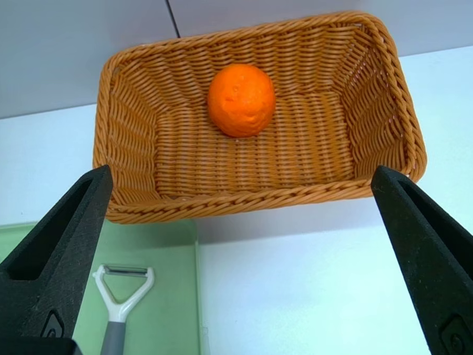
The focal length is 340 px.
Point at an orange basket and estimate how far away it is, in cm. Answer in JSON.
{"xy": [191, 172], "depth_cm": 39.2}
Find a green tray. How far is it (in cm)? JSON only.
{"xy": [158, 245], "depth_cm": 38.2}
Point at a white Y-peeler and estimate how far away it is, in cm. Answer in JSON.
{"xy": [118, 309], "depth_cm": 35.0}
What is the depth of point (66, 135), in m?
0.47
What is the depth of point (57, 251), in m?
0.08
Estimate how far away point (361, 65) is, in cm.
35.0
